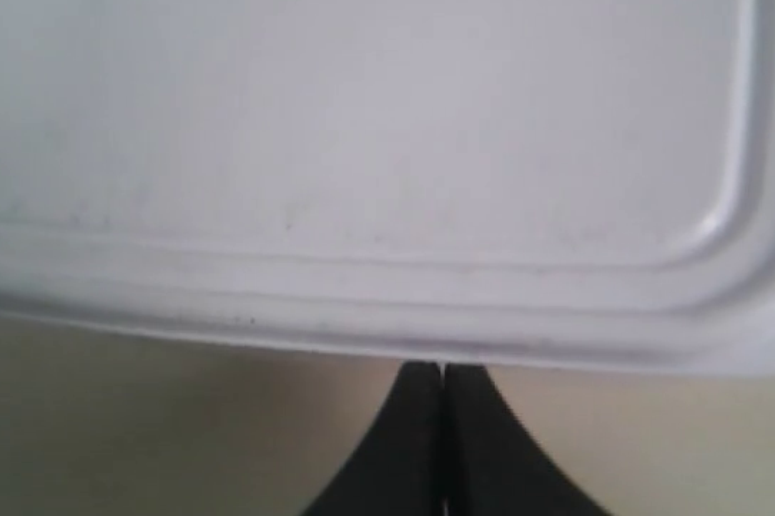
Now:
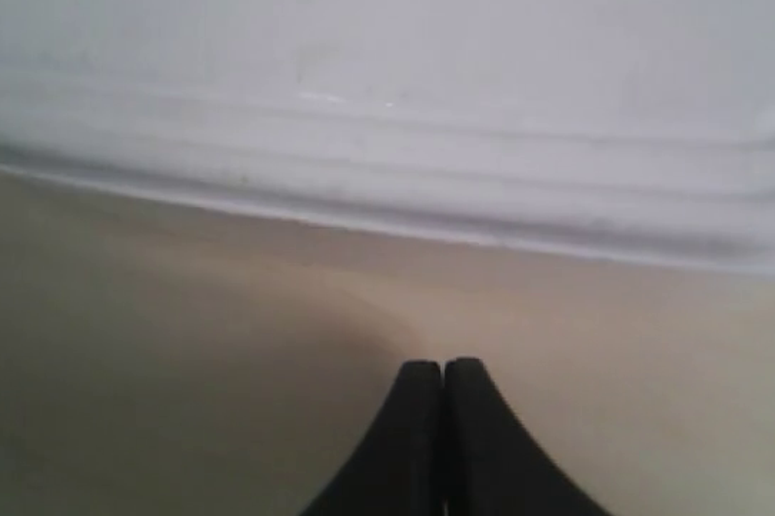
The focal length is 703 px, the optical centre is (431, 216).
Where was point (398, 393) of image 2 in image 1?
on the gripper
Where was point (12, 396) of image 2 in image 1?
[88, 431]
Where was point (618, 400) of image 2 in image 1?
[634, 396]
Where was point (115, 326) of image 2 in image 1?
[179, 361]
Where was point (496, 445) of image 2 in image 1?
on the gripper
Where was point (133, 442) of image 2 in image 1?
[201, 464]
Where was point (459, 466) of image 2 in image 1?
on the gripper
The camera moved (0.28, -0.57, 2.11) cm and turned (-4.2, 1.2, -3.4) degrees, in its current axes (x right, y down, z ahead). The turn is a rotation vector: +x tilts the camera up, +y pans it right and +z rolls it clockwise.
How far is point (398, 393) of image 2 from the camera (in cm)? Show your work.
Match in image 1: it moves with the camera, so can't triangulate
Depth by eye ≈ 10.2 cm
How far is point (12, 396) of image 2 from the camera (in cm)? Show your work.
Match in image 1: (88, 431)
Lens distortion: small
With the camera's turn undone = (88, 431) rotated by (4.2, -1.2, 3.4) degrees = (66, 357)
Parallax in x = 66 - 12 = 54 px
Pixels from centre = 66 - 431 = -365 px
Depth = (focal length · move right - pixels from centre · move ahead) / parallax = (703 · 0.28 - (-365) · 2.11) / 54 = (196.84 - (-770.15)) / 54 = 966.99 / 54 = 17.9 cm
